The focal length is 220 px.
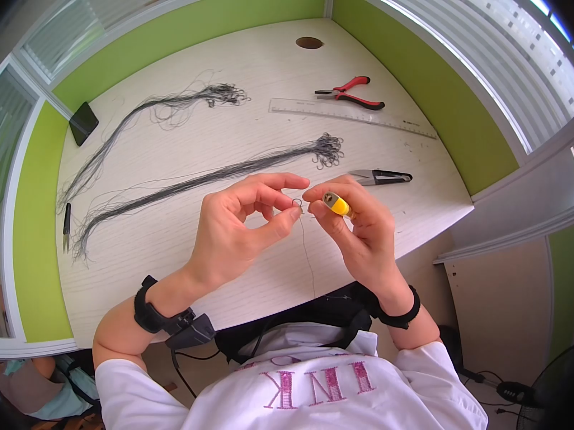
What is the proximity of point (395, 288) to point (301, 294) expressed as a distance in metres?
0.11

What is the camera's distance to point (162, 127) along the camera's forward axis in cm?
32.2

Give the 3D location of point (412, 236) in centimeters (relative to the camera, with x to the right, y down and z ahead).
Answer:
(18.1, 3.2, 27.9)

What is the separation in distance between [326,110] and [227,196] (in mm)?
242

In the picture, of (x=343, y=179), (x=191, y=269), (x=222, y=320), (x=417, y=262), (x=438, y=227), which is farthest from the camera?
(x=417, y=262)

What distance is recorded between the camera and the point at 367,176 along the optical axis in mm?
296

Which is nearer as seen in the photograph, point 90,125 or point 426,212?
point 426,212

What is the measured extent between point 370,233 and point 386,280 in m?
0.06

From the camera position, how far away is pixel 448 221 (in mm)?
284

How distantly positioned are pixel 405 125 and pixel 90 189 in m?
0.59

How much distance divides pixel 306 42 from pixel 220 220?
1.494 feet

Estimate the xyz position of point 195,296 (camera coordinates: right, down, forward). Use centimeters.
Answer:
(-8.2, 7.4, 17.8)

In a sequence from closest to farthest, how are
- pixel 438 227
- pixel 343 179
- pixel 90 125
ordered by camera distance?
pixel 343 179 < pixel 438 227 < pixel 90 125

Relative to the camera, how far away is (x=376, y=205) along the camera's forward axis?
7.22 inches

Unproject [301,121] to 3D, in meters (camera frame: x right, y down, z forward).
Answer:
(0.024, -0.146, 0.322)

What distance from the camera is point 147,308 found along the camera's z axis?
0.583 feet

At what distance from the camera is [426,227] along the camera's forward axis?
28.1 cm

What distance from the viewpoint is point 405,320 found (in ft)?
0.75

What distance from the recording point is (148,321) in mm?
177

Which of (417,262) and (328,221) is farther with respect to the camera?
(417,262)

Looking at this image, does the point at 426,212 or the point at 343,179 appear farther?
the point at 426,212

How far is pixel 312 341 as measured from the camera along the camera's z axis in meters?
0.35

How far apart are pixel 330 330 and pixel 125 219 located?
0.42 meters
